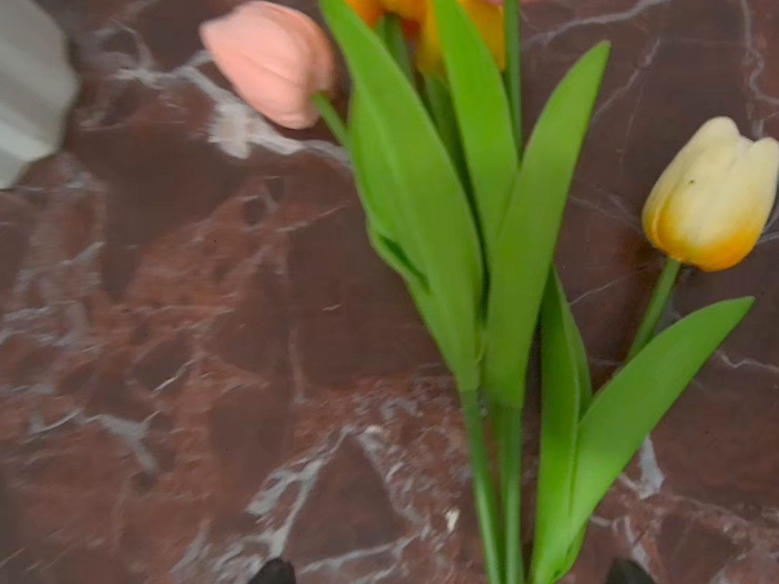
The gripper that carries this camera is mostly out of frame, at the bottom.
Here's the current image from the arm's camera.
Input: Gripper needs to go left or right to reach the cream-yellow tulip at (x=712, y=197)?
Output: right
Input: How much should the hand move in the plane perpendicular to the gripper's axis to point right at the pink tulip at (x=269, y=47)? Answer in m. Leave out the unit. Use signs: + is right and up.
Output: [-0.058, 0.092]
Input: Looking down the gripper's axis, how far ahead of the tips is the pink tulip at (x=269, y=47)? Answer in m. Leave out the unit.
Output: 0.123
